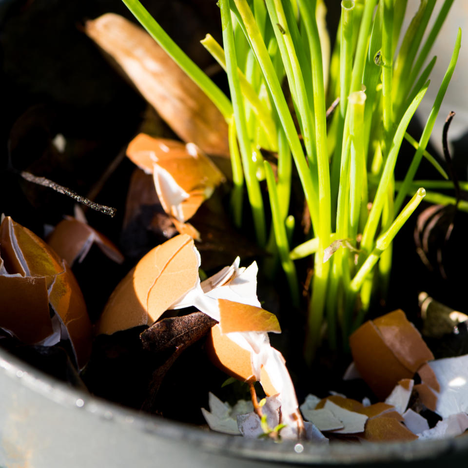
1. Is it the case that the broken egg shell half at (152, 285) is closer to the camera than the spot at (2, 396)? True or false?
false
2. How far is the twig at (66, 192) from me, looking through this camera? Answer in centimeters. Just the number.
25.9
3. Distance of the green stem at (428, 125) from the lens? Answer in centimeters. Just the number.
24.2
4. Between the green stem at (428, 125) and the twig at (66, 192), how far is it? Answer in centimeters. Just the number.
13.0
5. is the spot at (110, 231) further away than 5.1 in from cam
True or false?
true
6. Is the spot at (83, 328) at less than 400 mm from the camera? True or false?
true
